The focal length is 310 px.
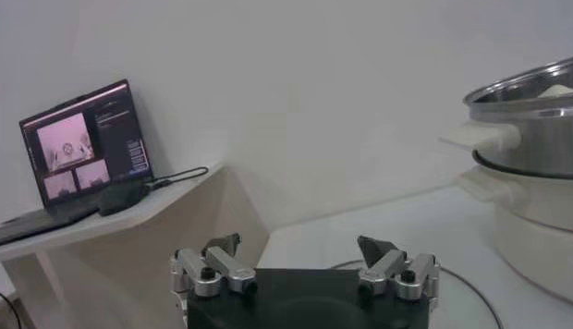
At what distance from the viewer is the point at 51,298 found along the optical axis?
85.1 centimetres

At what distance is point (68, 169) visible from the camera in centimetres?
82.5

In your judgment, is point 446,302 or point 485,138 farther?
point 446,302

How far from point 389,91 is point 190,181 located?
466 millimetres

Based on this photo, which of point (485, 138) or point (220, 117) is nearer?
point (485, 138)

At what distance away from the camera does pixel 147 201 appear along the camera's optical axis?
1.768 ft

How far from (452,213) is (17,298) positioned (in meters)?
1.346

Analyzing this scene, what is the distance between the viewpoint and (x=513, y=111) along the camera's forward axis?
0.290m

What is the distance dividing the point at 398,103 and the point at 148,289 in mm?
871

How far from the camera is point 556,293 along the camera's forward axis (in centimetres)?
31.8

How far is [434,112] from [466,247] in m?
0.318

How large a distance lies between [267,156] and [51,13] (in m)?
0.669

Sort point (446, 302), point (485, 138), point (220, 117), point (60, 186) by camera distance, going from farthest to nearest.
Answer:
1. point (60, 186)
2. point (220, 117)
3. point (446, 302)
4. point (485, 138)

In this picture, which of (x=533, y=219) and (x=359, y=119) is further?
(x=359, y=119)

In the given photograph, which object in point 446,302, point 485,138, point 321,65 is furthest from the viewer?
point 321,65

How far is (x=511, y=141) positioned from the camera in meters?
0.293

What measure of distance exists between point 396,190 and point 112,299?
2.981ft

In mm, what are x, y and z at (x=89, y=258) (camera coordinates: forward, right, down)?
(922, -603, 286)

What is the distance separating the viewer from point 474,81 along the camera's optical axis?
0.638 metres

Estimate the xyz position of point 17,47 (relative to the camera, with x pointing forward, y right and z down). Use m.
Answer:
(0.816, -0.725, -0.314)

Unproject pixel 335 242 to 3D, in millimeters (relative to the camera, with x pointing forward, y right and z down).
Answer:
(614, 98, 158)

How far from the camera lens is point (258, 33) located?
697mm

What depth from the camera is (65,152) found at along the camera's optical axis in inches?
32.38
